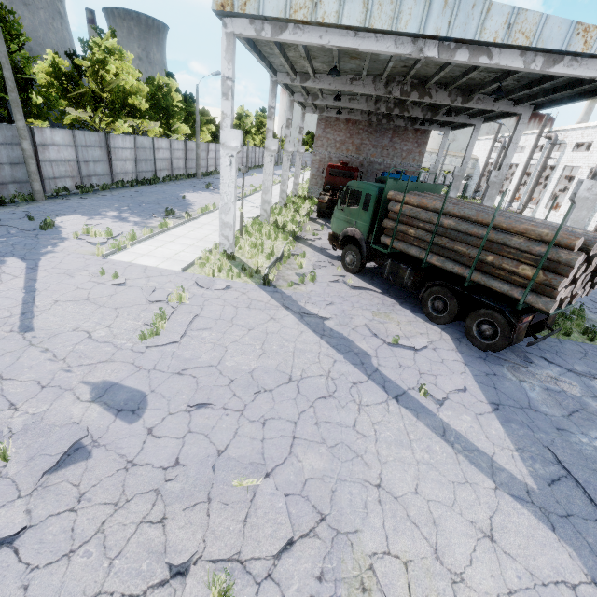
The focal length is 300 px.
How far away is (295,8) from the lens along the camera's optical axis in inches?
351

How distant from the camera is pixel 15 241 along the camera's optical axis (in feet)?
37.6

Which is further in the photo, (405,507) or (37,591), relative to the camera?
(405,507)

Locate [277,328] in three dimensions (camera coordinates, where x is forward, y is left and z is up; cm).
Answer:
(835, 59, -85)

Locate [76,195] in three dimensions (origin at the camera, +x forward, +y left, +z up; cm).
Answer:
(1922, 1432, 664)

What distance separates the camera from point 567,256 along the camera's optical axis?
21.7 ft

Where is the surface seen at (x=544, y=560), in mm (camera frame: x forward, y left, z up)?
(4070, -3352, -3568)

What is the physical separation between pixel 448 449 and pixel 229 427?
4003mm

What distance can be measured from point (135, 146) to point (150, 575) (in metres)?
29.4

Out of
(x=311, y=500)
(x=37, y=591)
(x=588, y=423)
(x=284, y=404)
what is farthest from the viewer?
(x=588, y=423)

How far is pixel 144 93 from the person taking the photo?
28234 mm

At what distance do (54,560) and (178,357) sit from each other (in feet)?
12.2

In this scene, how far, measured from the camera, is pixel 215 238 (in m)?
15.0

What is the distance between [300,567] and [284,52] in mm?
16263

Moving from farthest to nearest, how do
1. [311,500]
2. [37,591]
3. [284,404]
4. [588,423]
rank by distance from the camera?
[588,423]
[284,404]
[311,500]
[37,591]

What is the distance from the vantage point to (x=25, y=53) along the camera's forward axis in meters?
18.1

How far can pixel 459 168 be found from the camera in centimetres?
2172

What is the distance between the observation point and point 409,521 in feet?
14.1

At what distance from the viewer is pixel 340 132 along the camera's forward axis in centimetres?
2855

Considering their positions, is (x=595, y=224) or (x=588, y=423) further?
(x=595, y=224)

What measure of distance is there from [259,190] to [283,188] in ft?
26.4

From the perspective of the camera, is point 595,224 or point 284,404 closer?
point 284,404

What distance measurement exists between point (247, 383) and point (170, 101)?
121 ft
